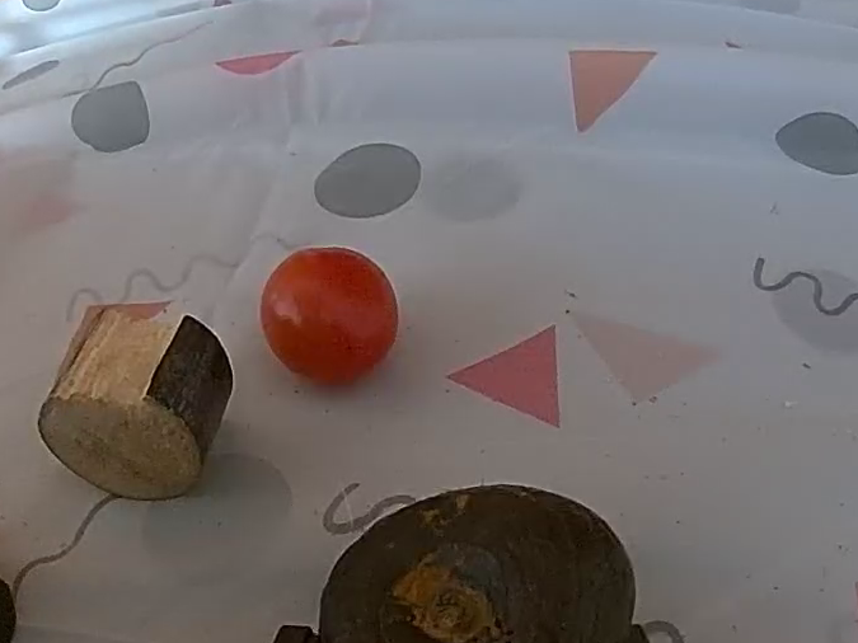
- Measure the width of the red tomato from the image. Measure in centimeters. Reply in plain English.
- About 2.9 cm.
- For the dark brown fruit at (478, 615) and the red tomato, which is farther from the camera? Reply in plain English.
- I'd go with the red tomato.
